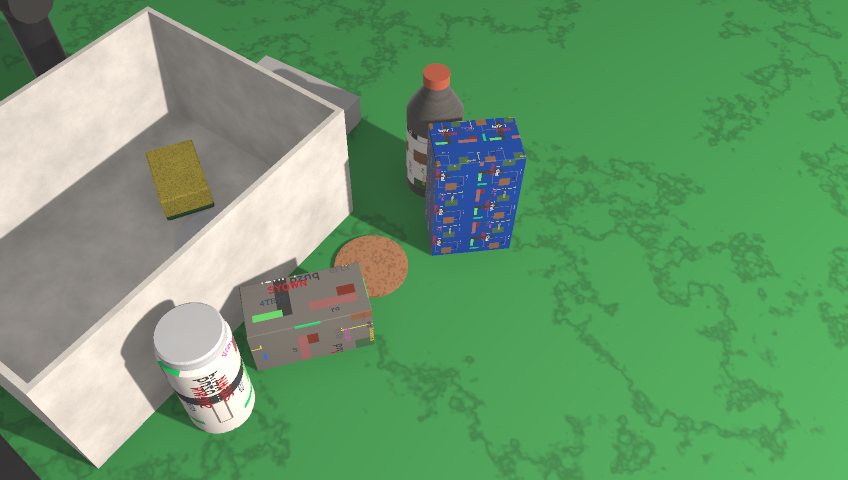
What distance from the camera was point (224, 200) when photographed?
91.5cm

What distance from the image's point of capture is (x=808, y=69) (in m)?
1.091

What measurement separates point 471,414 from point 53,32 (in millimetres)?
695

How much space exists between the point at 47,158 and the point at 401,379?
0.486m

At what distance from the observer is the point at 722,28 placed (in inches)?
45.10

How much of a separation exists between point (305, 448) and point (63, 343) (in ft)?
0.966

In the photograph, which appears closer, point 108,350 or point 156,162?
point 108,350

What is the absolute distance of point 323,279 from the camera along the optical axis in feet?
2.511

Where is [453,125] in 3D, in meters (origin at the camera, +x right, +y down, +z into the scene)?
(0.031, -0.122, 0.782)

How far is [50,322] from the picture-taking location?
0.807m

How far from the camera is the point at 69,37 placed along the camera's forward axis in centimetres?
110.1

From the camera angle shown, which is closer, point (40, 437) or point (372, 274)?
point (40, 437)

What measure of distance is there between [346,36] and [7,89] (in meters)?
0.486

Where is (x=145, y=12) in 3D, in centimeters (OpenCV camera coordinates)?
(-33.1, -27.0, 86.9)

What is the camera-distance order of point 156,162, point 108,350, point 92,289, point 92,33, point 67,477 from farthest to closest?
point 92,33, point 156,162, point 92,289, point 67,477, point 108,350

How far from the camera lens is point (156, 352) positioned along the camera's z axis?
24.59 inches

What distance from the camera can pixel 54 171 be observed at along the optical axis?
0.870m
